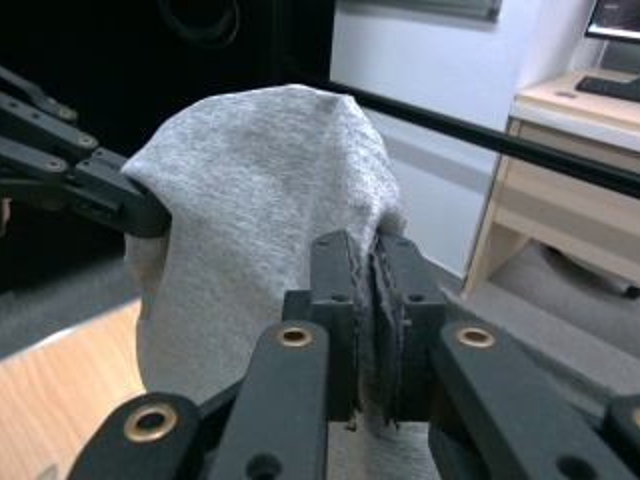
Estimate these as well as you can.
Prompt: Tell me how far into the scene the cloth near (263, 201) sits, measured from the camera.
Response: The cloth near (263, 201) sits about 14.2 cm away.

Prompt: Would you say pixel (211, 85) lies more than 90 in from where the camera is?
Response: no

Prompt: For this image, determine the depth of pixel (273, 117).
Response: 13.7 cm, roughly.

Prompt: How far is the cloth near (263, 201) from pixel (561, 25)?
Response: Approximately 142.1 cm.

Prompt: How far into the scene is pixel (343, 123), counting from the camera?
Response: About 12.1 cm.

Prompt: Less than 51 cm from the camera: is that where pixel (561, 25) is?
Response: no

